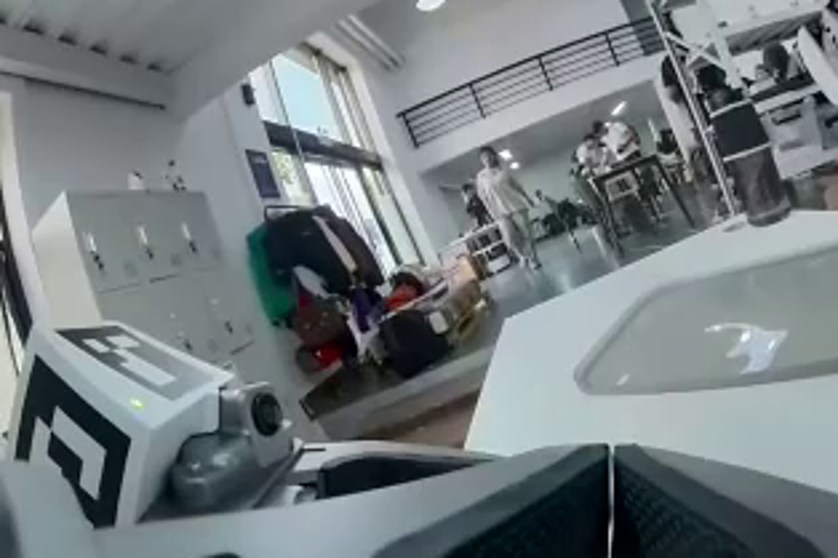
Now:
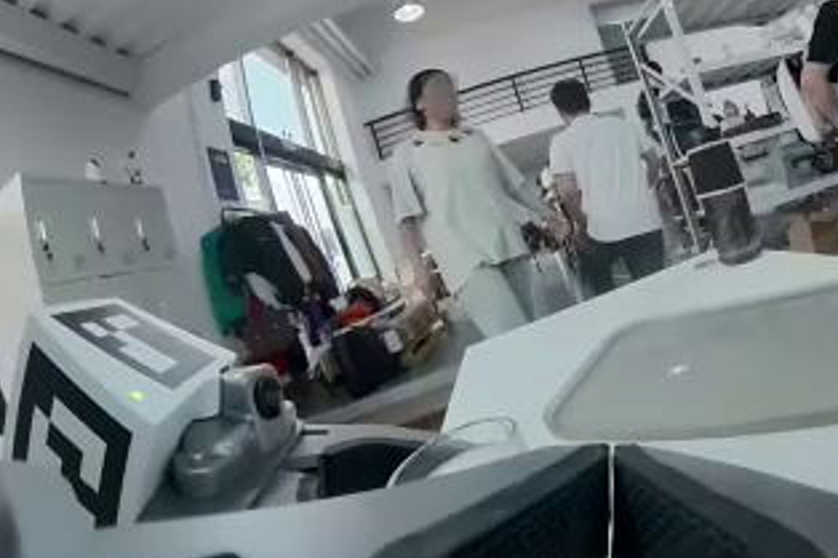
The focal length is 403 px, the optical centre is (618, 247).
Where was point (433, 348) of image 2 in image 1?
[477, 326]
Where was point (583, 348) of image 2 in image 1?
[611, 314]
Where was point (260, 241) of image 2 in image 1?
[304, 235]
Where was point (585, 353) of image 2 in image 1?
[614, 318]
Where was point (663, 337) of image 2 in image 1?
[691, 298]
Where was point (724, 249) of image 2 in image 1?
[753, 211]
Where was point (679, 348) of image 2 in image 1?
[706, 307]
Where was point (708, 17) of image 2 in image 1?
out of view
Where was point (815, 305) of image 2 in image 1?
out of view
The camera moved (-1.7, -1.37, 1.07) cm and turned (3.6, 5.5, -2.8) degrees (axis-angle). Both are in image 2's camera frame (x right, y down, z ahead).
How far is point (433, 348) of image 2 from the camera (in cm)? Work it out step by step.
In image 1: (477, 326)
Lens distortion: too large to triangulate
Depth by eye ≈ 295.9 cm
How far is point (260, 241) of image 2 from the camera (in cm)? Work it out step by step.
In image 1: (304, 235)
Lens distortion: too large to triangulate
Depth by eye ≈ 234.5 cm
